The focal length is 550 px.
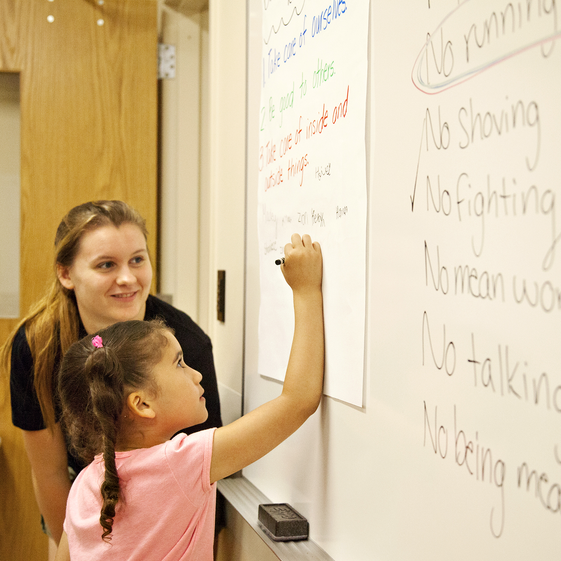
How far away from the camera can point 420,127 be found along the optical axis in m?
0.60

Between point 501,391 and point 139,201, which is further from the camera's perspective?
point 139,201

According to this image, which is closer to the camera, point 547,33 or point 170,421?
point 547,33

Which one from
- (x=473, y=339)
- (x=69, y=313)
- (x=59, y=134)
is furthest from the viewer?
(x=59, y=134)

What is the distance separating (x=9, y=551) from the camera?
1.70 meters

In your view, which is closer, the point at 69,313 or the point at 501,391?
the point at 501,391

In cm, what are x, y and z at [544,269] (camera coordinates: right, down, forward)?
(21, -1, 44)

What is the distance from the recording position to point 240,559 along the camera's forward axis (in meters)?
1.02

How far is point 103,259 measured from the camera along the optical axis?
1.13 metres

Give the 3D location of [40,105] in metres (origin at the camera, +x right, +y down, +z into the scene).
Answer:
(-0.74, -0.54, 1.71)

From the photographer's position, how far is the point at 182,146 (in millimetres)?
1857

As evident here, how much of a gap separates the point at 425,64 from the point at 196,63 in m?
1.43

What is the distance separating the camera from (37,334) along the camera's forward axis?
3.84ft

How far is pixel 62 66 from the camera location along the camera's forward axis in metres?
1.72

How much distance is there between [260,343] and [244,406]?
0.21m

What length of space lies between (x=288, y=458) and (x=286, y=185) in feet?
1.53

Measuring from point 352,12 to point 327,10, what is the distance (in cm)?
8

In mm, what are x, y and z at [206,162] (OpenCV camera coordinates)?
(-242, -390, 1826)

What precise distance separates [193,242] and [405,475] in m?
1.38

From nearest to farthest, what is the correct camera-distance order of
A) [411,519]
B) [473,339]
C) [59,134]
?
[473,339] < [411,519] < [59,134]

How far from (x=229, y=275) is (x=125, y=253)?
28 centimetres

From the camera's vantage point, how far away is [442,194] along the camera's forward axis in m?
0.56

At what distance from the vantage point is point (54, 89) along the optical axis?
1720mm
